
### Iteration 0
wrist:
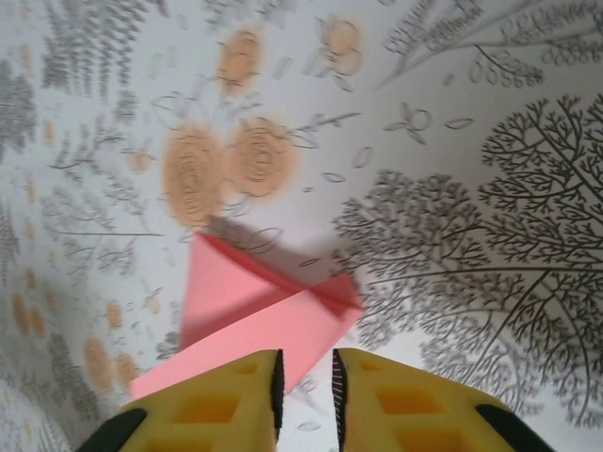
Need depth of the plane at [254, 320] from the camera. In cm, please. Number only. 15.2
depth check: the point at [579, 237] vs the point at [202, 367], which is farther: point at [202, 367]

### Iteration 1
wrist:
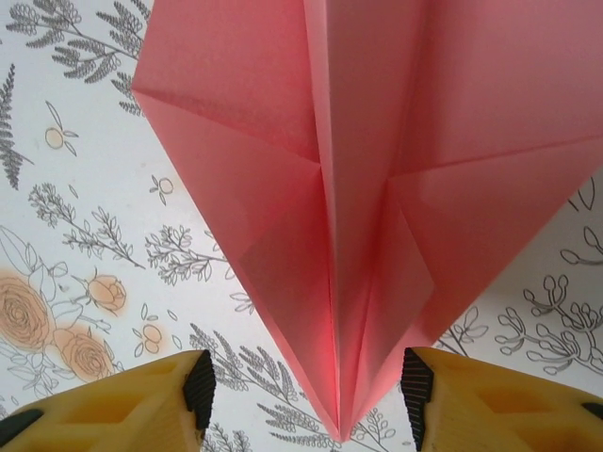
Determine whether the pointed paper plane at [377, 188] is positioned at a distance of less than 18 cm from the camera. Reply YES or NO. YES
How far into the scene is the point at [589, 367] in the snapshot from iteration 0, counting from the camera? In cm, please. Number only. 8.8
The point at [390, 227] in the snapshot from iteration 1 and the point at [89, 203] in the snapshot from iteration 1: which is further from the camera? point at [89, 203] in the snapshot from iteration 1

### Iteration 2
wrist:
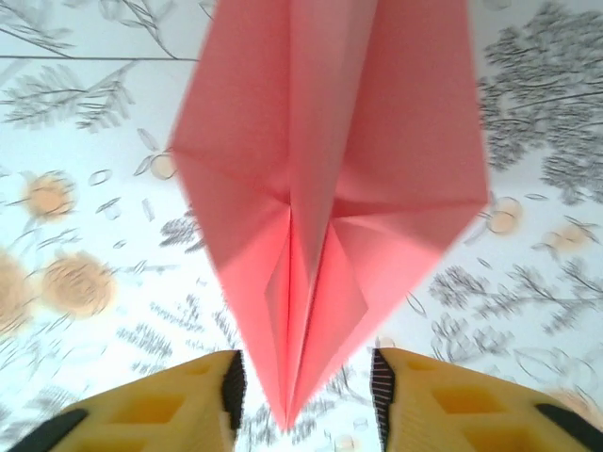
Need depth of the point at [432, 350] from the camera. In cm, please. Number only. 16.0
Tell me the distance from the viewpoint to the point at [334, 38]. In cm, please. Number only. 9.7
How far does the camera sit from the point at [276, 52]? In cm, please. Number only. 10.9
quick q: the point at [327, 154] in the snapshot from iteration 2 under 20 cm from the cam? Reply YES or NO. YES
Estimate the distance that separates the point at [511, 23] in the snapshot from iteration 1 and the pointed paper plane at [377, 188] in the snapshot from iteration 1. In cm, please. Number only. 4.9
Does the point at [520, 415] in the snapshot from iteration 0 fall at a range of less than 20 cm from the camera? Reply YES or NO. YES
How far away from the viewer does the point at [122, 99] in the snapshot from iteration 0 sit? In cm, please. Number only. 19.0
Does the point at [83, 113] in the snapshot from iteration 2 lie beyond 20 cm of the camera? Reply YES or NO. NO
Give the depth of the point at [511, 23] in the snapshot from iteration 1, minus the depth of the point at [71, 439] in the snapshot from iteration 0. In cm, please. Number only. -21.7
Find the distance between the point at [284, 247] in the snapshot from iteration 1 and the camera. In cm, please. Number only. 9.5
